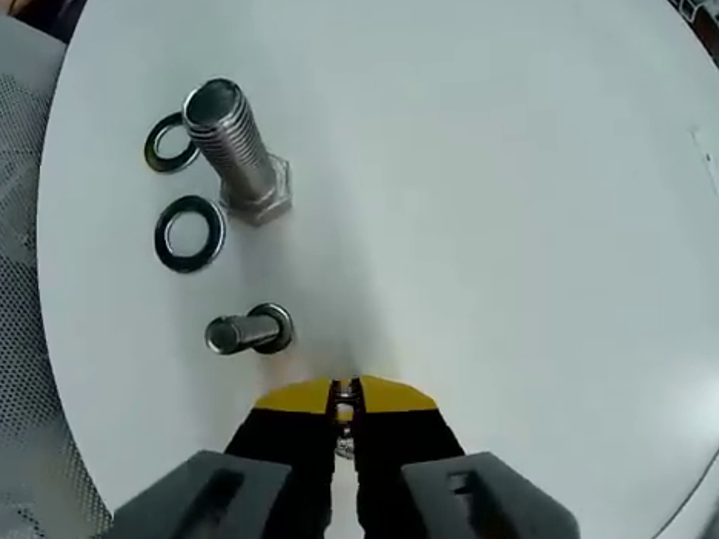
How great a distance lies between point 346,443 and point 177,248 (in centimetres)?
11.5

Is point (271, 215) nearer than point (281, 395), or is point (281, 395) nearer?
point (281, 395)

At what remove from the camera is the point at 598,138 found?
0.167 meters

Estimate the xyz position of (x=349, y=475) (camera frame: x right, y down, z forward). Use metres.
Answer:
(-0.002, 0.094, 0.126)

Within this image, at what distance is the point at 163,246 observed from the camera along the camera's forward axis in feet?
0.430

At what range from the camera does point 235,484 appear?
0.055m

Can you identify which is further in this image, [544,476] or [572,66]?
[572,66]

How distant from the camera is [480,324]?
14.1cm

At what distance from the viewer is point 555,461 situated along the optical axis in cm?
13.5

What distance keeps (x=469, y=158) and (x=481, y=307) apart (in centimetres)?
7.4

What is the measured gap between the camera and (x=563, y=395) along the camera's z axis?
140 millimetres

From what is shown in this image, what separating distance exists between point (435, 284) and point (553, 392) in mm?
91

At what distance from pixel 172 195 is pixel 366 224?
0.311 ft

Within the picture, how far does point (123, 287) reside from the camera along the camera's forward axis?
12.7 cm

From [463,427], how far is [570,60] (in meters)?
0.269

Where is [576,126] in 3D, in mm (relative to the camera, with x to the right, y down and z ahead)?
(148, -90, 165)

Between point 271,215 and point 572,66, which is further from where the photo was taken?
point 572,66

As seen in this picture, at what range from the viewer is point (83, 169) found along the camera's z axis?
13.2 cm

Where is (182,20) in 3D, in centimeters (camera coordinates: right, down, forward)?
(-12.4, -17.5, 15.3)

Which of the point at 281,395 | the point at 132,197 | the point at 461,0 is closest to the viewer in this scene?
the point at 281,395

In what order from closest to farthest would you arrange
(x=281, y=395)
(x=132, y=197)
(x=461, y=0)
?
(x=281, y=395) < (x=132, y=197) < (x=461, y=0)

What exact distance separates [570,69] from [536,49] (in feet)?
0.108

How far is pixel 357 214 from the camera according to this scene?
0.142 metres
